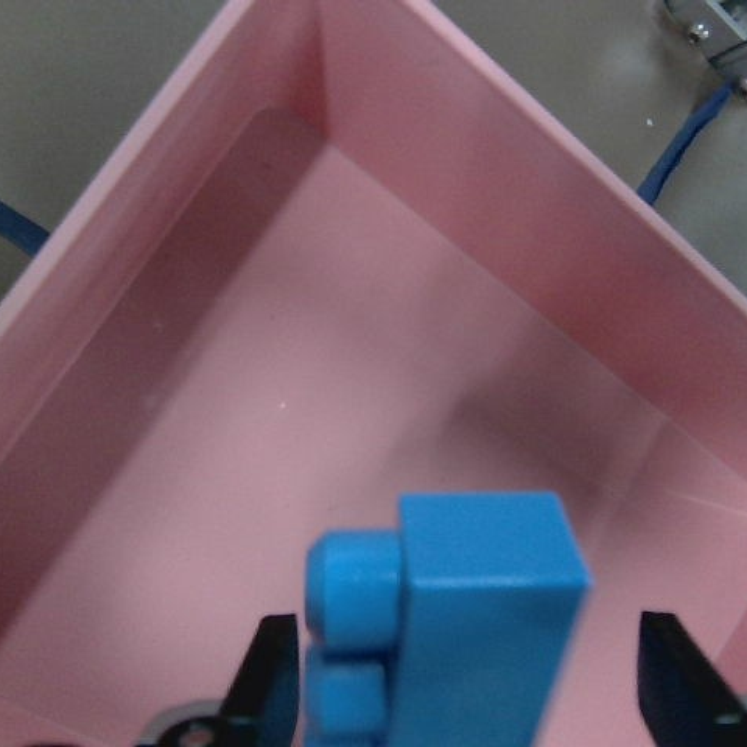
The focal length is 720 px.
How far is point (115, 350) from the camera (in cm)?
24.3
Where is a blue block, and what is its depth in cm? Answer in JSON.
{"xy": [470, 592], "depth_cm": 14.9}
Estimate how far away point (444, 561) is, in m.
0.154
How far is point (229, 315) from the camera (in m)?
0.253
